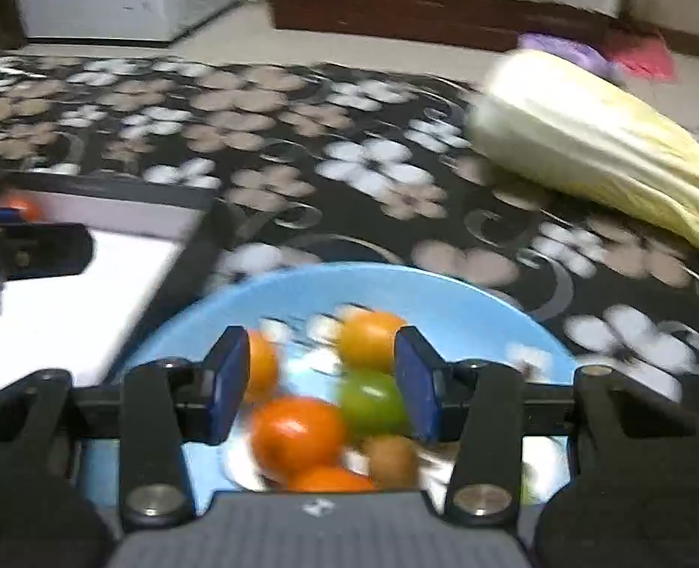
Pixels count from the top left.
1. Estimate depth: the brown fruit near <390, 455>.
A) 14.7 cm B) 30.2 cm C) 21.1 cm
C
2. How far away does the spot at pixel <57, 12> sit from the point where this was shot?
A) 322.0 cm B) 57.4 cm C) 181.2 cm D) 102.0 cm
C
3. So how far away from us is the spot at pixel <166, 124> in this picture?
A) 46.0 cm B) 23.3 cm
A
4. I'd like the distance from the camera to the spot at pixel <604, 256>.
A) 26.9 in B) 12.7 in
B
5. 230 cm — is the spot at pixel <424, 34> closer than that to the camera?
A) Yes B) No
A
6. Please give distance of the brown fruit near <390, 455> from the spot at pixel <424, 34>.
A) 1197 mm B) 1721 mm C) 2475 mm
B
